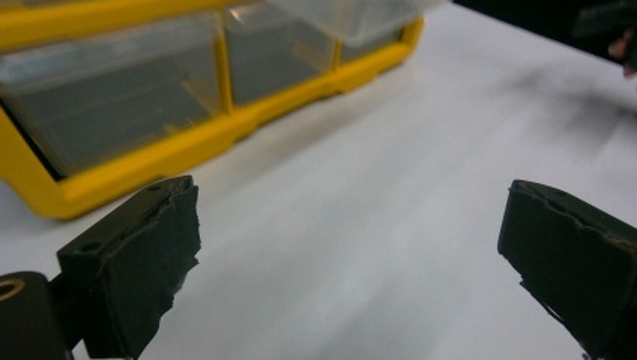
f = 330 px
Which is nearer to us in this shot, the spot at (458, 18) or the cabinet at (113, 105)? cabinet at (113, 105)
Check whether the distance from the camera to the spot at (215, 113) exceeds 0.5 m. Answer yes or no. no
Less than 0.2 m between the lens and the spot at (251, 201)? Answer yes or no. no
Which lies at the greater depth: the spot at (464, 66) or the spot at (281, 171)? spot at (464, 66)
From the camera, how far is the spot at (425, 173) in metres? 0.277
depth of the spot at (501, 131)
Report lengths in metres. 0.330
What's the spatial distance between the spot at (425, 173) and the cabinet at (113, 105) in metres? 0.232
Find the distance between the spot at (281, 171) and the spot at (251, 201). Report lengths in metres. 0.037
